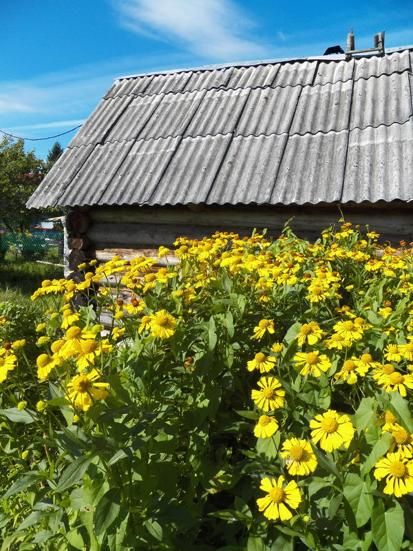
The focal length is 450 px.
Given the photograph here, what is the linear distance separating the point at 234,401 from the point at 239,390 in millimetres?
55

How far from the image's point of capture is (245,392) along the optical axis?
1.96 metres

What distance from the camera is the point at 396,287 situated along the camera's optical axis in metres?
2.52

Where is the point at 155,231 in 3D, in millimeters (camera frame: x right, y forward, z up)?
(-617, 5441, 533)

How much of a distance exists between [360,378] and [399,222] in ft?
10.3

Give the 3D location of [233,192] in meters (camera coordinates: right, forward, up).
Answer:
(0.29, 4.71, 0.88)

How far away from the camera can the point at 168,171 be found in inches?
211

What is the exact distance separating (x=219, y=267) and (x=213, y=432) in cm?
85

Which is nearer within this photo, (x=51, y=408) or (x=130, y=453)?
(x=130, y=453)

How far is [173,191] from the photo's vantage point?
16.6ft

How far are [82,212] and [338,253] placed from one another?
386 cm

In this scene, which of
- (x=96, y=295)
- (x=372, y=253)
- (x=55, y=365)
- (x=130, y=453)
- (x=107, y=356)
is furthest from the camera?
(x=372, y=253)

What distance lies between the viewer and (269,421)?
4.53 feet

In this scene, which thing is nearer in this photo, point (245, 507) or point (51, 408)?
point (245, 507)

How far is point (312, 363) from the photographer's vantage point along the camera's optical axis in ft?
4.85

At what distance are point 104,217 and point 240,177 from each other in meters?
1.91

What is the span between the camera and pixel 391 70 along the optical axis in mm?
5688

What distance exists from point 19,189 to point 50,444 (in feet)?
68.6

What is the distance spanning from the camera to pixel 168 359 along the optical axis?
5.57 ft

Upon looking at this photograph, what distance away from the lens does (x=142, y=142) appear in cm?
605

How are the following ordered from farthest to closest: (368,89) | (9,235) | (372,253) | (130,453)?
(9,235), (368,89), (372,253), (130,453)

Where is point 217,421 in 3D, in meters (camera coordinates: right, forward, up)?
(0.05, 1.83, -0.60)
